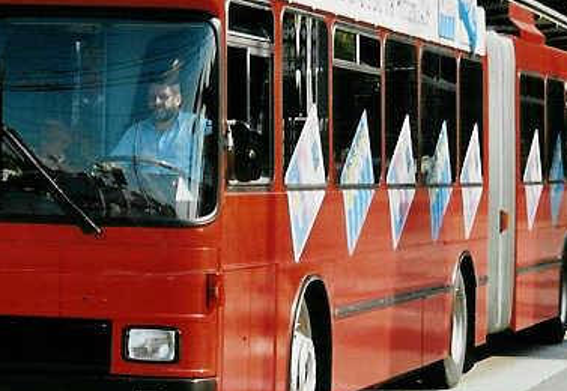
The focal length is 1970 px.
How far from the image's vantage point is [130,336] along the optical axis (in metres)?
9.28

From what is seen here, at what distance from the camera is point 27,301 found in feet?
30.6

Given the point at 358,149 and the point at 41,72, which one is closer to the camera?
the point at 41,72

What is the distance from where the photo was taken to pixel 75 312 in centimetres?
930

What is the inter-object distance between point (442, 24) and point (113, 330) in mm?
5988

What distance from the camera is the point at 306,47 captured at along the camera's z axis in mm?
10976

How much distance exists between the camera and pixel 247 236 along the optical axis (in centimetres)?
984

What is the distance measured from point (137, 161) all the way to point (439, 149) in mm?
5459

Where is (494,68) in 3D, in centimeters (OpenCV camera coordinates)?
(177, -107, 1667)

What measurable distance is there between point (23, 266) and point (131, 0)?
1.38 meters

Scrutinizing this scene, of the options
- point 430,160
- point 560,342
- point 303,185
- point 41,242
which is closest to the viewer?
point 41,242

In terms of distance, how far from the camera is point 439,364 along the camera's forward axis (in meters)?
15.0

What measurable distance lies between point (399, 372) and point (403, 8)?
2.45 meters

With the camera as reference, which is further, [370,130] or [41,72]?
[370,130]

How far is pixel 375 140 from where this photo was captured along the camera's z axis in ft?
41.4

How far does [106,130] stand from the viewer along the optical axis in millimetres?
9291

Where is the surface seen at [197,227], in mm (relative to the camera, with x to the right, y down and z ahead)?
(-406, 153, 9327)

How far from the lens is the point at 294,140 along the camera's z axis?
10.8 meters

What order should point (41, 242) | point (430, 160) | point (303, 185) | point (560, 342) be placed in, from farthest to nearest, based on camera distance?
point (560, 342), point (430, 160), point (303, 185), point (41, 242)

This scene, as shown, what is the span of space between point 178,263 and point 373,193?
3470mm

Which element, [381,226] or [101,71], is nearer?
[101,71]

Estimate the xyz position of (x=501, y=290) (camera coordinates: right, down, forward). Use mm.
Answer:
(1864, 816, 17032)

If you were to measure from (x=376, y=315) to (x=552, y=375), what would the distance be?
4.12 meters
